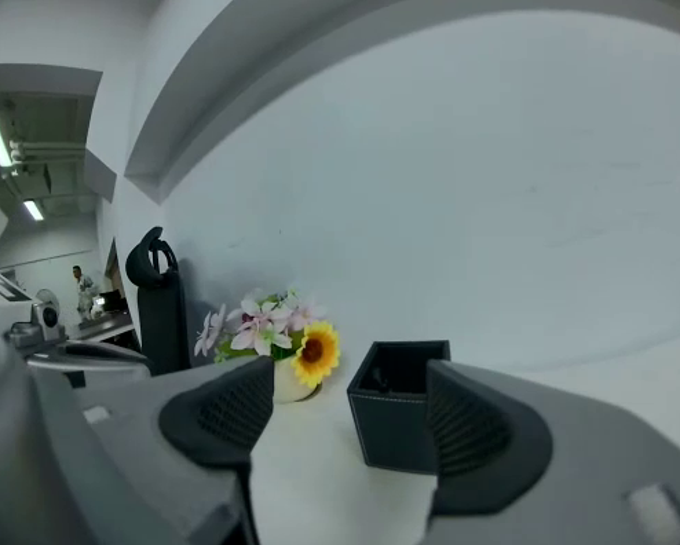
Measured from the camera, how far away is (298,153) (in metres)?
0.348

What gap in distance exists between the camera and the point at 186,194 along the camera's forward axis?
0.584 metres

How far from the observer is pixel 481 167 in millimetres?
222

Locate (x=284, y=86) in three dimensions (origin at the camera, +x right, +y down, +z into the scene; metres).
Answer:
(-0.118, -0.377, 0.325)

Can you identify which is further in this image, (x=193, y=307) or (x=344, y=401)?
(x=193, y=307)

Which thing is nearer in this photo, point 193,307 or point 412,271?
point 412,271

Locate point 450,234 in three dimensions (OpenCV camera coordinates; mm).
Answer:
(154, -51, 264)

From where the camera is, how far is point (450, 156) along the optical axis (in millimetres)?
237

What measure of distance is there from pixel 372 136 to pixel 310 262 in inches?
9.56

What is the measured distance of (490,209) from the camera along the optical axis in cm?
23.1

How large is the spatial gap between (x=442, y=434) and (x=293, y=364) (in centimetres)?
21.5

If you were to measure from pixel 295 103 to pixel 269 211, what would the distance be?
0.729 feet

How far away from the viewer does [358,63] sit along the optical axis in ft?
0.828

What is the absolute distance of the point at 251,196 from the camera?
16.93 inches

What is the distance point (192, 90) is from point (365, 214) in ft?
1.852

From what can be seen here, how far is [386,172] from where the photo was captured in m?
0.285

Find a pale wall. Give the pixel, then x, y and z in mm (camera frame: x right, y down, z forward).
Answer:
[456, 183], at (158, -119, 244)

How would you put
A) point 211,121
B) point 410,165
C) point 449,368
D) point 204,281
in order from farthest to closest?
1. point 204,281
2. point 211,121
3. point 410,165
4. point 449,368
